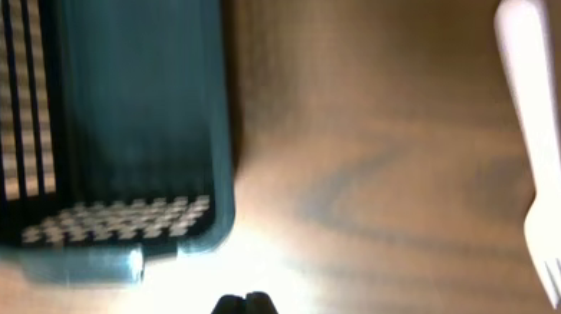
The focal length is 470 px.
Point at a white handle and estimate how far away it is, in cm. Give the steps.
Location: (521, 26)
Edges: (512, 92), (553, 87)
Span in the image = sqrt((553 - 512)**2 + (92 - 87)**2) = 41 px
Actual span ~ 2.1 cm
Distance from the camera = focal length * actual span / span in the image = 470 * 2.1 / 41 = 24.1 cm
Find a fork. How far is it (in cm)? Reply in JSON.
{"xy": [553, 225], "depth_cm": 24.4}
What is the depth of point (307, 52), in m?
0.262
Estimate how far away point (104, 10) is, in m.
0.279
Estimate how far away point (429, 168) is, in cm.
25.4
